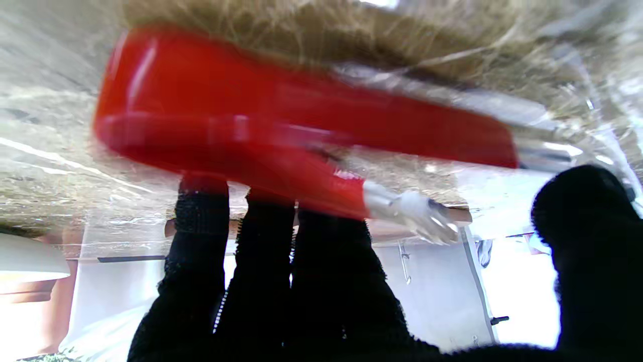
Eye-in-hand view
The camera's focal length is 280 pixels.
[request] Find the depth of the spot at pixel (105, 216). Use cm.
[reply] 21.2
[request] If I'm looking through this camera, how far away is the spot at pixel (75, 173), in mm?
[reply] 132
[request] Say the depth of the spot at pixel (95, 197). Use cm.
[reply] 16.7
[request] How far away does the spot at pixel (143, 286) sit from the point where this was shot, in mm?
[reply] 581
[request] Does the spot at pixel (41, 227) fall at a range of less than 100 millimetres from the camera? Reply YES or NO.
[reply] NO.
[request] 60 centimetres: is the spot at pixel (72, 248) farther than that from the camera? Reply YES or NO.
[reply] NO.
